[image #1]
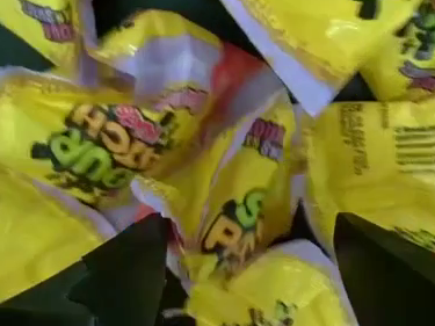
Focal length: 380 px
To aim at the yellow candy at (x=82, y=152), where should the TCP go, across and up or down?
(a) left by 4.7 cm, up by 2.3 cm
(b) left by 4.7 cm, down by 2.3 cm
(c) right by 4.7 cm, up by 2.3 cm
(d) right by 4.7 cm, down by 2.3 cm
a
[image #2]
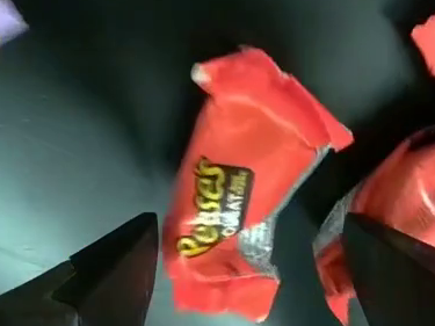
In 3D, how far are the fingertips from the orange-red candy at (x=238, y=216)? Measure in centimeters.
1.4 cm
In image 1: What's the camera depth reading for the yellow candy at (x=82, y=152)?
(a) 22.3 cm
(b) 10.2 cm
b
